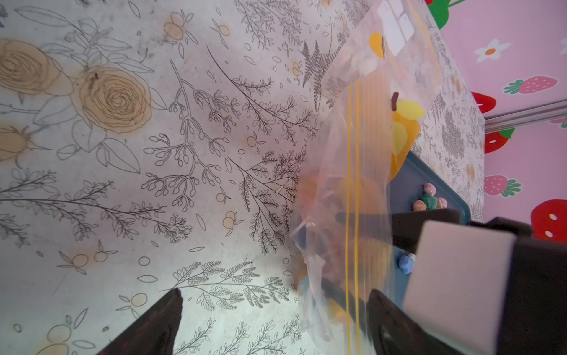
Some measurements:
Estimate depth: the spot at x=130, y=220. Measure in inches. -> 5.0in
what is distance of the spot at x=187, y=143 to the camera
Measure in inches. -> 5.8in
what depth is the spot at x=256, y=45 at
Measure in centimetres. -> 18.6cm
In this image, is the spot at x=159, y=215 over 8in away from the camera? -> Nope
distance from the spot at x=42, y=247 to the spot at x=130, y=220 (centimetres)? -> 3.9cm
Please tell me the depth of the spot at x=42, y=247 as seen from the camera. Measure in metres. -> 0.106m
